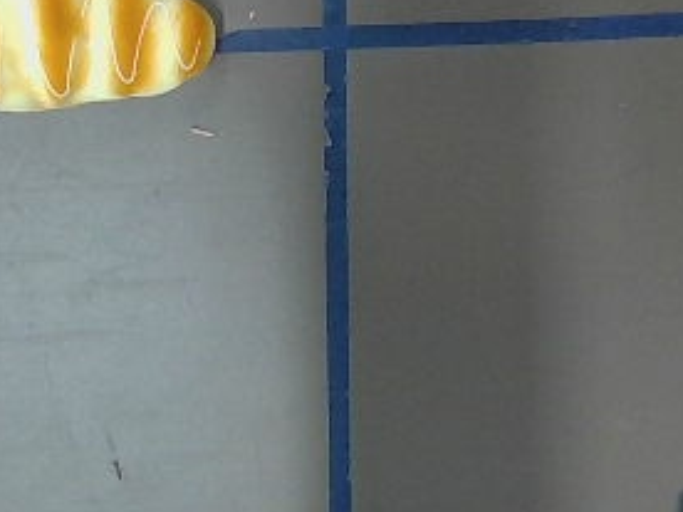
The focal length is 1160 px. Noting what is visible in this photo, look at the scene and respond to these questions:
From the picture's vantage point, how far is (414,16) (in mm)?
490

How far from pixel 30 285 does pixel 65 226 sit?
32 millimetres

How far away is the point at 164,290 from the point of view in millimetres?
511

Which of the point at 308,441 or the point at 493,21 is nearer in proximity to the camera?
the point at 493,21

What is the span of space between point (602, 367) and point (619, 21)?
0.154 metres

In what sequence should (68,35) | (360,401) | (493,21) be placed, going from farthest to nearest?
(360,401) > (493,21) > (68,35)

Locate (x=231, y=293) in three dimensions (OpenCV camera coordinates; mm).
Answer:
(-49, 17, 513)

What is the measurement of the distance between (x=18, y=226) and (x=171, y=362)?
9.2cm

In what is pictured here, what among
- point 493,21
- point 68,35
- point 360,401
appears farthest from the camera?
point 360,401

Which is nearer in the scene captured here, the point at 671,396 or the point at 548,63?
the point at 548,63

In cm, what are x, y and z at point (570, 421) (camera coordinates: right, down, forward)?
(10.4, 7.6, 54.1)

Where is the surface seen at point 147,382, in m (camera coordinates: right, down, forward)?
(-0.088, 0.057, 0.521)

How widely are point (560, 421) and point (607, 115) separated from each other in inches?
5.55

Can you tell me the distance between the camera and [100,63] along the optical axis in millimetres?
455

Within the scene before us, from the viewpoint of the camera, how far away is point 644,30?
0.500 metres

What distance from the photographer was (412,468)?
21.28 inches

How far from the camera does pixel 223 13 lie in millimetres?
483

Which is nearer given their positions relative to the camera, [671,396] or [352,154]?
[352,154]

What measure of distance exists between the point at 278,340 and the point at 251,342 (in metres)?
0.012

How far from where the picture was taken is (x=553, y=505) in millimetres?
550

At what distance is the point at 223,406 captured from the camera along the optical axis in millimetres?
526

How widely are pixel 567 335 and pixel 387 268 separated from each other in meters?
0.087

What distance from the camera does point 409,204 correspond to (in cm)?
51.0
